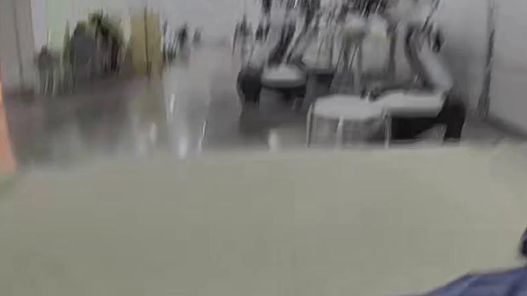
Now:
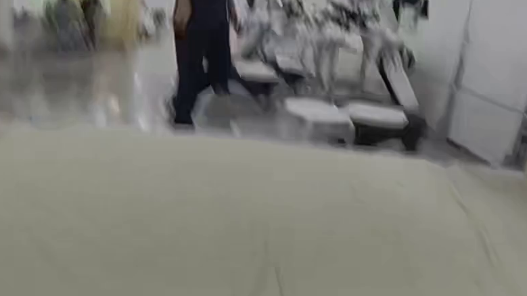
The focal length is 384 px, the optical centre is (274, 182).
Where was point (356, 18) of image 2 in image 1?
[374, 5]
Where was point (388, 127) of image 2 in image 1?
[424, 115]
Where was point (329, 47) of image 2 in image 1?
[353, 39]
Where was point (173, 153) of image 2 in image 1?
[191, 175]
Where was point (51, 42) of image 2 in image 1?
[77, 76]
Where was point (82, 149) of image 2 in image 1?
[92, 186]
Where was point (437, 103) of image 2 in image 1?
[474, 81]
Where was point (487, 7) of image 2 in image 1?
out of view
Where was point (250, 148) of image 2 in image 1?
[272, 159]
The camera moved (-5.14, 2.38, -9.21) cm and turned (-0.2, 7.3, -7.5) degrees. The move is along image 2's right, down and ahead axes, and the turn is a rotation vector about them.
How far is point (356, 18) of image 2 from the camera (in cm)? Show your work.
In image 1: (374, 5)
Lens distortion: too large to triangulate
Depth ≈ 238.7 cm
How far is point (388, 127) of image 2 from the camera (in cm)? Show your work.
In image 1: (424, 115)
Lens distortion: too large to triangulate
Depth ≈ 266.0 cm
